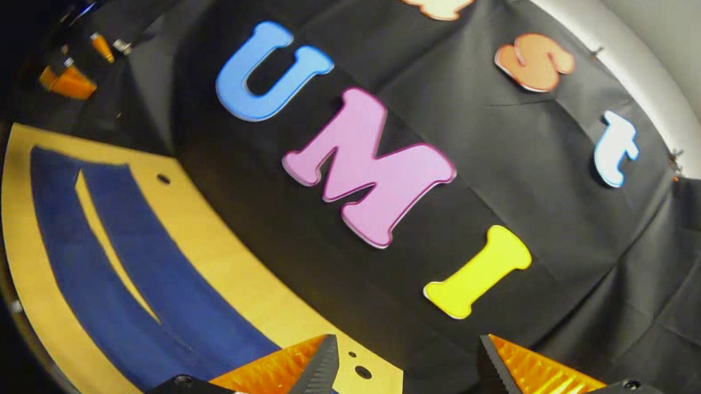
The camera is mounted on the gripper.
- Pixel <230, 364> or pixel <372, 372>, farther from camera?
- pixel <372, 372>
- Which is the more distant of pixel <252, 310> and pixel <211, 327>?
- pixel <252, 310>
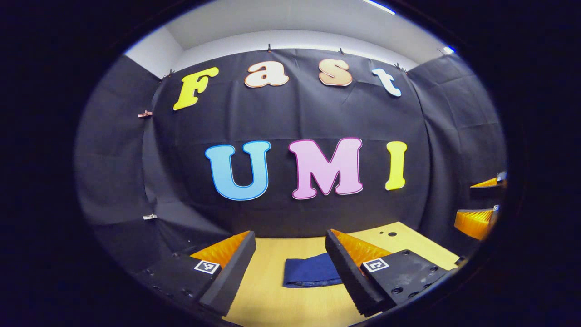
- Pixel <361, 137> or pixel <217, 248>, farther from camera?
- pixel <361, 137>
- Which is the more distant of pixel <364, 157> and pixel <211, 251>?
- pixel <364, 157>
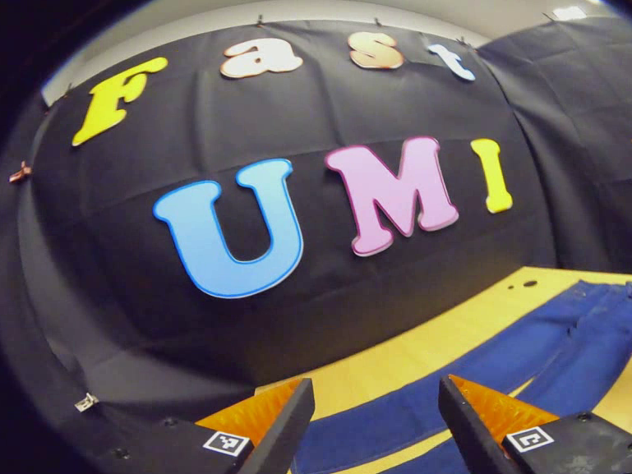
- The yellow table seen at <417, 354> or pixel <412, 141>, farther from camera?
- pixel <412, 141>
